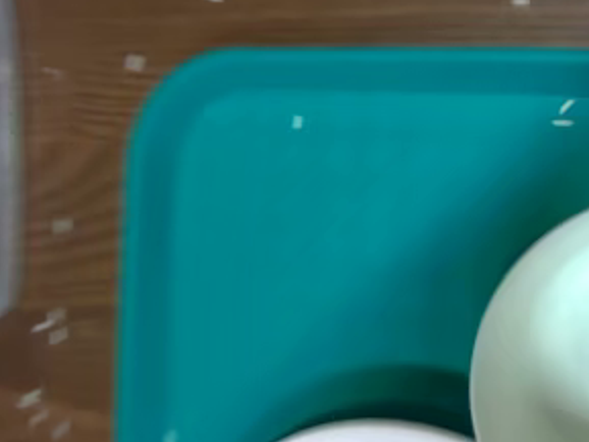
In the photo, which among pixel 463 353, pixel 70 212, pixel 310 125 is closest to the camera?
pixel 463 353

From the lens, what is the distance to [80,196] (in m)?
0.322

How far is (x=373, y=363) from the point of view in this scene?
0.259 meters

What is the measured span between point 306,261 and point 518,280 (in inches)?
4.01

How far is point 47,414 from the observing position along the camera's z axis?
0.332 metres

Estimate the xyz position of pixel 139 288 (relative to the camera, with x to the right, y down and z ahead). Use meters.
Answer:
(-0.064, 0.029, 0.292)

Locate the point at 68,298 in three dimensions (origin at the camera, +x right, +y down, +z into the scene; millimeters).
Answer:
(-104, 37, 326)

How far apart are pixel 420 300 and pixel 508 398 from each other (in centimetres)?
6.1

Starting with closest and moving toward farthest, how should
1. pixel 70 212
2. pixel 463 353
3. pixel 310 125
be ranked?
pixel 463 353, pixel 310 125, pixel 70 212

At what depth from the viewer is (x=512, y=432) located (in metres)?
0.196

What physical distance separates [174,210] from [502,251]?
0.141 m

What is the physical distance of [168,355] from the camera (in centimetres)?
29.8

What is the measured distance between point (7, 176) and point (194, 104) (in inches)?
4.32

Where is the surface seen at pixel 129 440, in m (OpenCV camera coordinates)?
(-0.070, 0.096, 0.295)

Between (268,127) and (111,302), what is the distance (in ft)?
0.367

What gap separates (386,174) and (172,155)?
0.311 feet

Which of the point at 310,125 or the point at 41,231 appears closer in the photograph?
the point at 310,125

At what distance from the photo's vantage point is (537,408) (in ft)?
0.682

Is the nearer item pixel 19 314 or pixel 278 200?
pixel 278 200

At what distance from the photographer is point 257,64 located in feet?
0.874

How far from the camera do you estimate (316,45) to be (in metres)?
0.271

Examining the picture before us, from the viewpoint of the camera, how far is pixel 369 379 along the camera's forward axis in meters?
0.259

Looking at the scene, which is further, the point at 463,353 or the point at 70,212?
the point at 70,212
